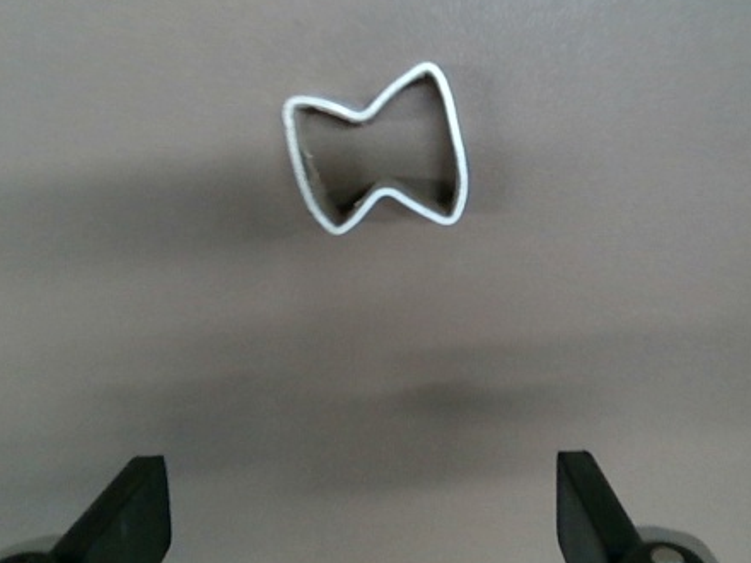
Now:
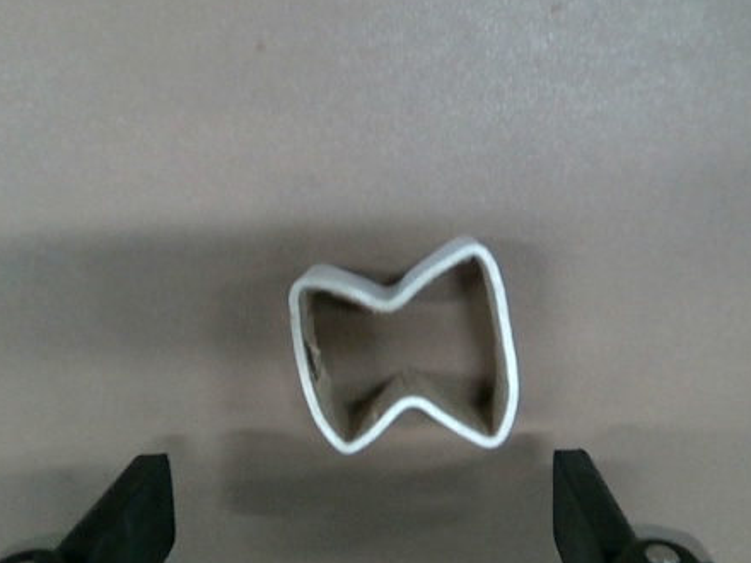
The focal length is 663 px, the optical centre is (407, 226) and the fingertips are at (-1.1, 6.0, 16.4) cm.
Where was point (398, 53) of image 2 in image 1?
out of view
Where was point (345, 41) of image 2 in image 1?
out of view
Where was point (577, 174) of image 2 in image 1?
[514, 6]
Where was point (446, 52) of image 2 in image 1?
out of view
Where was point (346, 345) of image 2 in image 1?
[335, 158]
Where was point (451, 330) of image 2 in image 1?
[418, 143]
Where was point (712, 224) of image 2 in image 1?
[630, 41]
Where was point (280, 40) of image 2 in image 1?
out of view
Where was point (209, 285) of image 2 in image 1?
[222, 118]
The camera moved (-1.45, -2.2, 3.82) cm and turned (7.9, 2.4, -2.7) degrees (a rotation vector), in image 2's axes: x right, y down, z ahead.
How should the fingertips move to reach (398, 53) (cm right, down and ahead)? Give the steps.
Match in image 1: out of view, so can't triangulate
Estimated depth ≈ 14.8 cm
Right of the camera = (x - centre x) · depth / focal length = (398 - 407) · 14.8 / 663 = -0.2 cm
Down from the camera = (y - centre y) · depth / focal length = (53 - 226) · 14.8 / 663 = -3.9 cm
From the fingertips = (right, down, depth) - fingertips = (-0.2, -3.9, 14.8) - (-1.1, 6.0, 16.4) = (0.9, -9.9, -1.6) cm
Between the fingers? no
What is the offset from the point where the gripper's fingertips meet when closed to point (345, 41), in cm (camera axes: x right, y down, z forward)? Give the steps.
Match in image 1: out of view, so can't triangulate
Estimated depth ≈ 14.8 cm
Right of the camera = (x - centre x) · depth / focal length = (345 - 407) · 14.8 / 663 = -1.4 cm
Down from the camera = (y - centre y) · depth / focal length = (41 - 226) · 14.8 / 663 = -4.1 cm
From the fingertips = (right, down, depth) - fingertips = (-1.4, -4.1, 14.8) - (-1.1, 6.0, 16.4) = (-0.3, -10.1, -1.6) cm
Between the fingers? no
